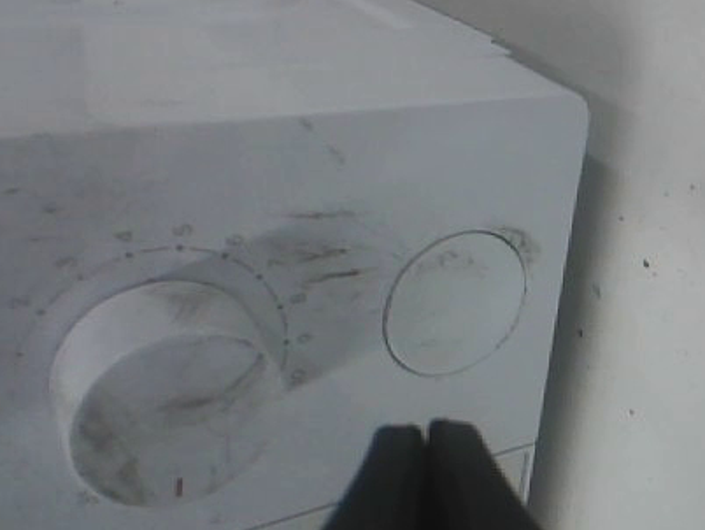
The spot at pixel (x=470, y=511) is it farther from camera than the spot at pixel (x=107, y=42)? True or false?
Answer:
false
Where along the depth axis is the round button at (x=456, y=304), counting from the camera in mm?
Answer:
189
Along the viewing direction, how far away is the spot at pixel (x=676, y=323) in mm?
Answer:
193
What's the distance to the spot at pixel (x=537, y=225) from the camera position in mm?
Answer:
190
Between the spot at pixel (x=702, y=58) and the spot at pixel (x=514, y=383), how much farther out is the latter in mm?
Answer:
34
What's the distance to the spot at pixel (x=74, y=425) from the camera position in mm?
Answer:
145
